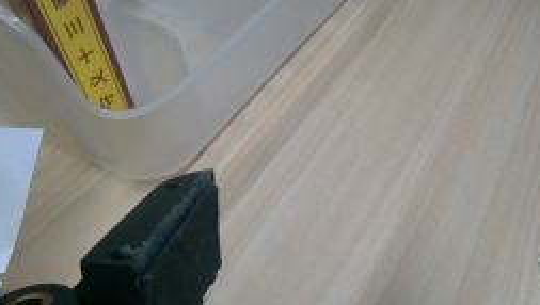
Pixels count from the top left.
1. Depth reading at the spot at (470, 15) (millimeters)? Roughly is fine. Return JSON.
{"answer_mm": 280}
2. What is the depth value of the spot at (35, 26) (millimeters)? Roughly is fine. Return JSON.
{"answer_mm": 168}
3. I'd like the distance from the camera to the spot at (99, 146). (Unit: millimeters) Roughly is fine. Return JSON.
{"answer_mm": 188}
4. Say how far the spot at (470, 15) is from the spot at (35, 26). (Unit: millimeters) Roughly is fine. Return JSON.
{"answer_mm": 236}
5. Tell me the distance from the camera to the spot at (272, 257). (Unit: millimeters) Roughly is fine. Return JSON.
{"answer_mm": 185}
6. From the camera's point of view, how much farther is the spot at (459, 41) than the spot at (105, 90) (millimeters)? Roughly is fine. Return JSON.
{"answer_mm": 67}
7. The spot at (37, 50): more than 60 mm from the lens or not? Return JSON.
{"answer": true}
